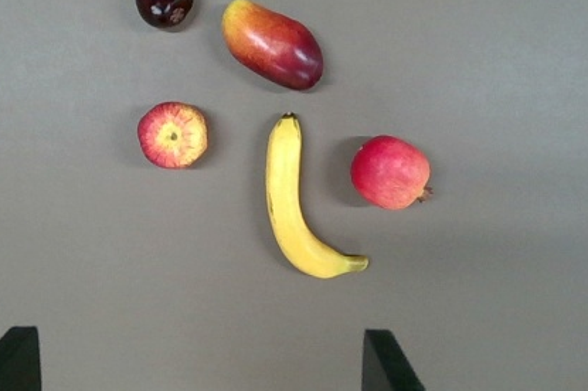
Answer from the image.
Prompt: From the wrist camera, does the apple at <172, 131> show up left or right of the gripper?
Response: Left

Prompt: gripper has to go left to reach the banana? Yes or no?
Response: No

Prompt: By how much should the gripper move forward to bring its tips level with the banana?
Response: 42.0 cm

